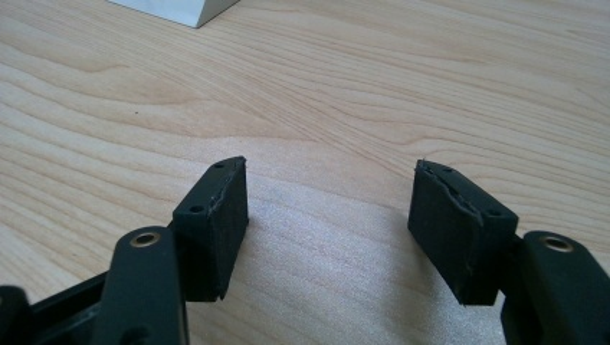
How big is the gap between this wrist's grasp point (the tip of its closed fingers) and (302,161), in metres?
0.017

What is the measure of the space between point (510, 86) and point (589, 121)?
3.6 centimetres

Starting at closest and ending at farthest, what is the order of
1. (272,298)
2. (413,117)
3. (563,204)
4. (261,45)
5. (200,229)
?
1. (200,229)
2. (272,298)
3. (563,204)
4. (413,117)
5. (261,45)

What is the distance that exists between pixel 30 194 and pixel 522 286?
0.150 meters

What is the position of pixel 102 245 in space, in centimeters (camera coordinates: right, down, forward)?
(-6.5, 2.3, 9.9)

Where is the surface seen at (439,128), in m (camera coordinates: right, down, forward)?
(0.059, -0.019, 0.135)

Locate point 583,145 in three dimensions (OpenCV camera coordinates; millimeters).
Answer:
(117, -11, 131)

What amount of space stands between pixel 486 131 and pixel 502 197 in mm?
35

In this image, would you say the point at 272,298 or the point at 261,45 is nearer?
the point at 272,298

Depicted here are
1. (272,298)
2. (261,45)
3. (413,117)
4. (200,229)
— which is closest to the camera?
(200,229)

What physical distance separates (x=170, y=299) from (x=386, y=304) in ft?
0.212

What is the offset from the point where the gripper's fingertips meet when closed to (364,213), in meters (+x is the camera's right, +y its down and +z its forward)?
(0.012, 0.008, -0.004)

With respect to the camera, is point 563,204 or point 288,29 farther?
point 288,29

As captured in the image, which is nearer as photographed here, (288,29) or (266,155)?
(266,155)

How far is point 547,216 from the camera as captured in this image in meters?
0.110

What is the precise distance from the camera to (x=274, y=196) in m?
0.112

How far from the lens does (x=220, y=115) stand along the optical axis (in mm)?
137

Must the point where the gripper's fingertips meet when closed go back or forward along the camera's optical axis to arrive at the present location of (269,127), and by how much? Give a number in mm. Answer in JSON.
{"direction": "forward", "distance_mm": 21}

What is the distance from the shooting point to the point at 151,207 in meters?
0.108

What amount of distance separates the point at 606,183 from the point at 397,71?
3.82 inches

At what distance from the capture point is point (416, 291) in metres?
0.093

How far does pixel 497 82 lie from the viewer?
0.512 ft

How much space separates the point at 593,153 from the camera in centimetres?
12.8

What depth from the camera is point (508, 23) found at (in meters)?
0.194

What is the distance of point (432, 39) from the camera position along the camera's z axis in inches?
7.09

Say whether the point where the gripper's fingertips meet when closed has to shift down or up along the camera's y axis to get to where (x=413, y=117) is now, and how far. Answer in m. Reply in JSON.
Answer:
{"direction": "up", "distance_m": 0.031}

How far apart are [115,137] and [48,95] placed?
0.048m
